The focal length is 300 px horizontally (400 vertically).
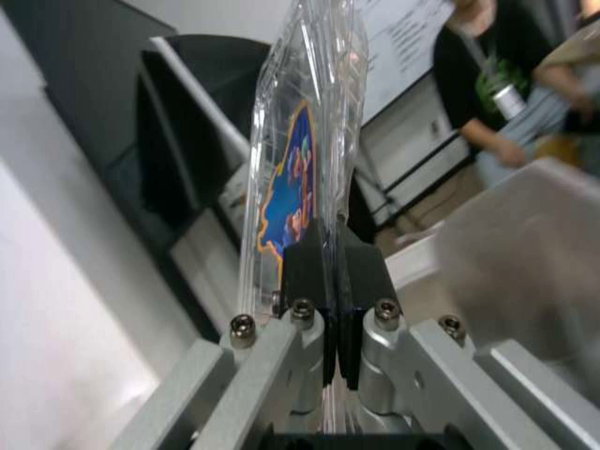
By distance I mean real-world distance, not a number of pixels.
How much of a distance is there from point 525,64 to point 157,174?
1.679 m

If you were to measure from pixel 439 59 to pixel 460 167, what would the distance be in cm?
126.2

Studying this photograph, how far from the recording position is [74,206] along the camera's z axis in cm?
72.7

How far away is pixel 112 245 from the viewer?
78.6 centimetres

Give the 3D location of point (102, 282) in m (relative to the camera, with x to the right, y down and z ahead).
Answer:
(-0.474, 0.099, 0.721)

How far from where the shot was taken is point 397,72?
218.0 cm

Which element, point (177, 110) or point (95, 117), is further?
point (177, 110)

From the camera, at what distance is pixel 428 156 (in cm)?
252.4

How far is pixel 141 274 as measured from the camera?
2.745 feet

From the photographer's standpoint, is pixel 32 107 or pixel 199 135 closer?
pixel 32 107

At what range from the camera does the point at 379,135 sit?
2483 millimetres

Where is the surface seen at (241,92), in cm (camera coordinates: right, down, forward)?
(-21.3, -36.8, 109.9)

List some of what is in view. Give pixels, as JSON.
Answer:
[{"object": "lid", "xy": [284, 193]}, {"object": "container", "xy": [300, 125]}]

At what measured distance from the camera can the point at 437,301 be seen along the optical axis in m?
0.379

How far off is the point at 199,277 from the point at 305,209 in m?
0.905

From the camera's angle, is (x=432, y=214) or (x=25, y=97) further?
(x=432, y=214)

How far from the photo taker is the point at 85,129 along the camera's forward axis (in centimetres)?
62.5

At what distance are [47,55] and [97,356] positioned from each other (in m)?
0.521
